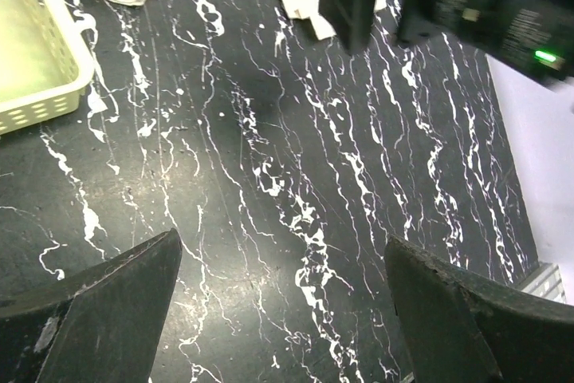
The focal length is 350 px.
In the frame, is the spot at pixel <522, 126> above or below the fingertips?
above
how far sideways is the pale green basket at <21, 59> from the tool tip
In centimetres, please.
22.2 cm to the left
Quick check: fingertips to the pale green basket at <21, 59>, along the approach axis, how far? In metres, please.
0.190 m
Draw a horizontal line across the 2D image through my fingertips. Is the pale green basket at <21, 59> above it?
yes
